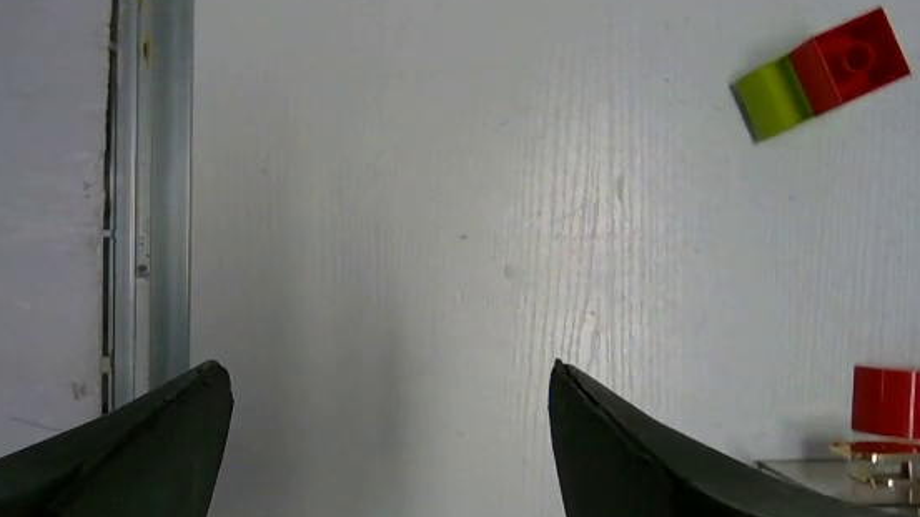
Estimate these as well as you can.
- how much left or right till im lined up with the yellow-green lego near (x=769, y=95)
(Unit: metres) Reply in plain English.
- 0.165 m right to line up with the yellow-green lego near (x=769, y=95).
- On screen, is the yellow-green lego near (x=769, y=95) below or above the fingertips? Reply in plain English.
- In the photo, the yellow-green lego near (x=769, y=95) is above the fingertips.
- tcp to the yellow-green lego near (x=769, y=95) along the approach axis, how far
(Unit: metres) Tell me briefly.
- About 0.178 m, forward only.
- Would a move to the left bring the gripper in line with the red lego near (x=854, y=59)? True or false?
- false
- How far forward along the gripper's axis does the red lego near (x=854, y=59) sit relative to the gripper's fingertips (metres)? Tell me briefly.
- Something like 0.173 m.
